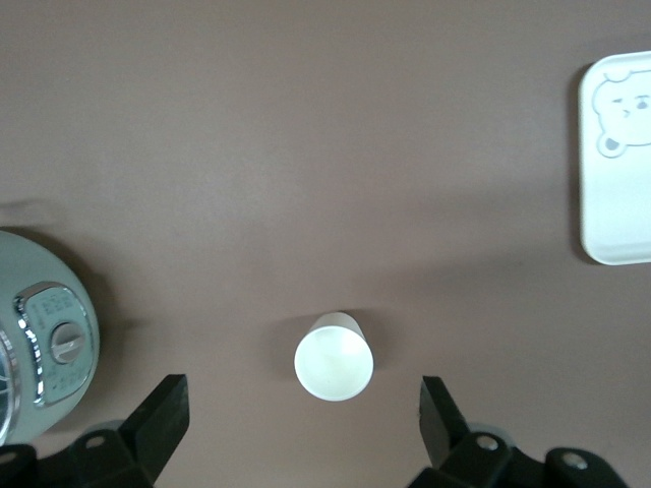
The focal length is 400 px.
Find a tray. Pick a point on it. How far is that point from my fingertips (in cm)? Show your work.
Where the fingertips would meet: pixel (304, 397), depth ≈ 16.4 cm
Tray: pixel (615, 86), depth ≈ 41.6 cm
Forward = object depth − fingertip depth = 41.6 − 16.4 = 25.2 cm
Right of the fingertips ≈ 31.6 cm
Down from the fingertips ≈ -23.4 cm
Distance = √(forward² + right² + down²) = √(25.2² + 31.6² + (-23.4)²) = 46.7 cm
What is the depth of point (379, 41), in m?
0.423
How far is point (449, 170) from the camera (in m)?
0.438
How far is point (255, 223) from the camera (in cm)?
45.4
